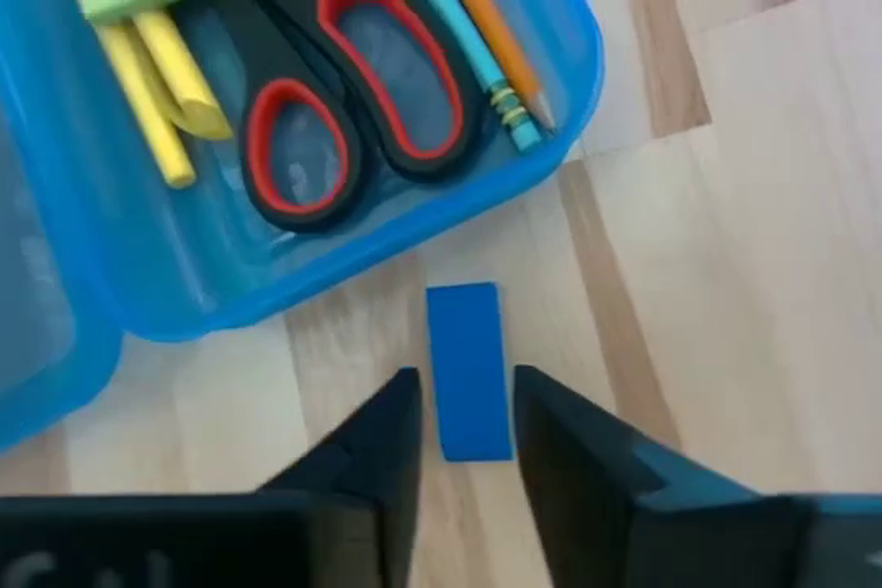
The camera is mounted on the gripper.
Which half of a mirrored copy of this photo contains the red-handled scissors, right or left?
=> Right.
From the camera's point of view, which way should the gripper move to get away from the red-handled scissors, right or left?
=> Right.
